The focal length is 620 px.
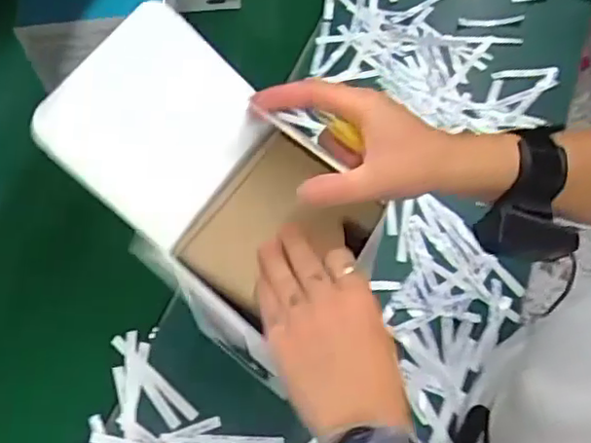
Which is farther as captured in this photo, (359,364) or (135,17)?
(135,17)

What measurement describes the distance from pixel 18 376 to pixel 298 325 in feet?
1.415

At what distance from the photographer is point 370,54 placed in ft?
2.760

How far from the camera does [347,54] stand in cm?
83.9

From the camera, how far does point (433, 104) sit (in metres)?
0.805

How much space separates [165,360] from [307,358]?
0.300m

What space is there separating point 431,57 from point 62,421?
2.174 ft

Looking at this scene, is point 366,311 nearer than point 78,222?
Yes

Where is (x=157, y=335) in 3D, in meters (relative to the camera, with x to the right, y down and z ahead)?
(-0.150, 0.123, 0.667)

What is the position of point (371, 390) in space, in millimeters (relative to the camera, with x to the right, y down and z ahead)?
(45, 101, 386)

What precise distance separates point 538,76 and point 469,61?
0.088 m

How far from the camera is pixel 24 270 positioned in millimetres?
652

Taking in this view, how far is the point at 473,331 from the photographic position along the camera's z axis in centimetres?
67.7

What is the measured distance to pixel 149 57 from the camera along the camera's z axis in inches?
17.65

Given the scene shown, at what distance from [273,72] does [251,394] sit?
0.697m

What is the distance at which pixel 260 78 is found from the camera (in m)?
1.158

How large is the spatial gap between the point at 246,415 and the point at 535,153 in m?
0.370

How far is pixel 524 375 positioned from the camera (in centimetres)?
46.9

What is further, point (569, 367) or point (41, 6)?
point (41, 6)

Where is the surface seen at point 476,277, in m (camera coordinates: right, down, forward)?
(0.196, 0.060, 0.708)

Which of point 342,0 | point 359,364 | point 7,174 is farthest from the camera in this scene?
point 342,0

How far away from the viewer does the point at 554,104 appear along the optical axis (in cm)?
82.0

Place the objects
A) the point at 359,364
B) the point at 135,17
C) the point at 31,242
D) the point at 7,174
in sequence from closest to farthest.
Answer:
the point at 359,364 < the point at 135,17 < the point at 31,242 < the point at 7,174
